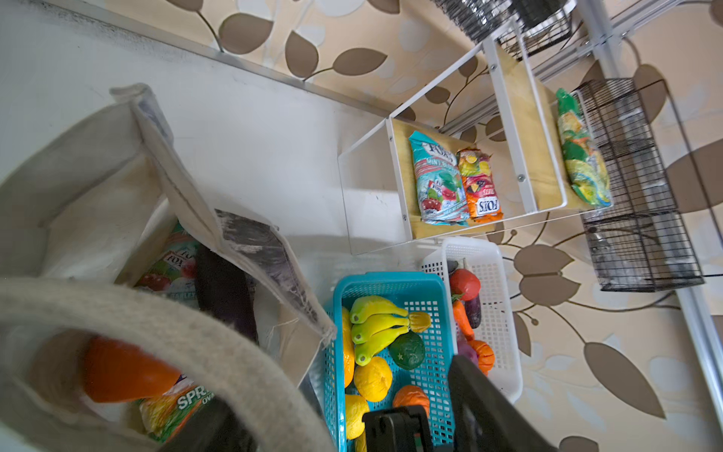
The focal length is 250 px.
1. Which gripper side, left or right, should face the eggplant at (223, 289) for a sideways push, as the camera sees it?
left
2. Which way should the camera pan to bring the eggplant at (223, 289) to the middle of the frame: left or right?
left
